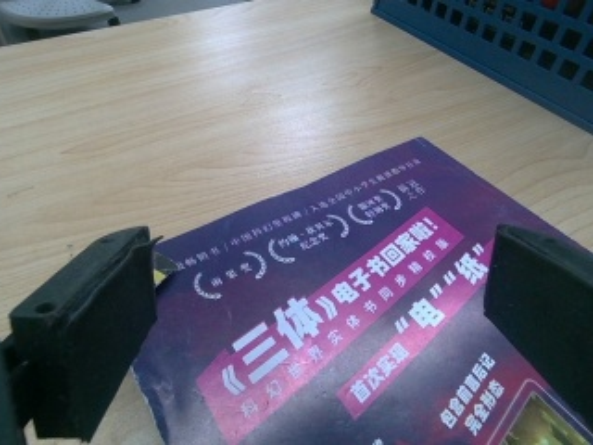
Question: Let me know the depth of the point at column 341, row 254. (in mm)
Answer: around 171 mm

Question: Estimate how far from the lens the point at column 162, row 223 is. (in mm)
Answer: around 210 mm

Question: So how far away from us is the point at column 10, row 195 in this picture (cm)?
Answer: around 21.7 cm

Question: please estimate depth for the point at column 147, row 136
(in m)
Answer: around 0.260 m

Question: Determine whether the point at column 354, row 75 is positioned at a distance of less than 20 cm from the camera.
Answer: nope

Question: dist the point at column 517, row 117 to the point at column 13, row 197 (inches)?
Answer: around 13.2 in

